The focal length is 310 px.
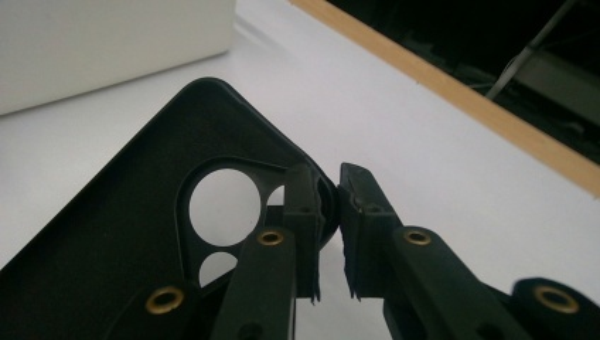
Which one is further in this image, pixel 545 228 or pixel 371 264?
pixel 545 228

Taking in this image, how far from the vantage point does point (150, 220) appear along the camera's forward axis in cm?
9.5

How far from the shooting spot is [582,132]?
1.607 meters

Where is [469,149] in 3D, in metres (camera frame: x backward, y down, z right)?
(-0.294, -0.019, 0.163)

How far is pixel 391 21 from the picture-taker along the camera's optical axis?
54.64 inches

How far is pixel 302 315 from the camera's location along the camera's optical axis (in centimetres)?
17.0

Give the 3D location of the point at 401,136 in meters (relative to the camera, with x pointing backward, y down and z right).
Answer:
(-0.285, -0.031, 0.094)

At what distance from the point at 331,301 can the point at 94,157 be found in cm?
17.9

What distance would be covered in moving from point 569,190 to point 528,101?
68.90 inches

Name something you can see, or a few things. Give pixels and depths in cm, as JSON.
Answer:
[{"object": "case", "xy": [106, 234], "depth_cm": 9.4}]

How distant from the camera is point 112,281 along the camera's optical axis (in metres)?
0.092

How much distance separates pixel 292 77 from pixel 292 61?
2.8cm

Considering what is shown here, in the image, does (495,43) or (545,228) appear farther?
(495,43)

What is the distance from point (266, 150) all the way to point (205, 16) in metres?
0.212

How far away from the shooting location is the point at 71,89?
223 millimetres

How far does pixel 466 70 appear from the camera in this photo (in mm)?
1848

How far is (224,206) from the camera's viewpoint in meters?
0.202

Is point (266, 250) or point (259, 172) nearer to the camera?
point (266, 250)
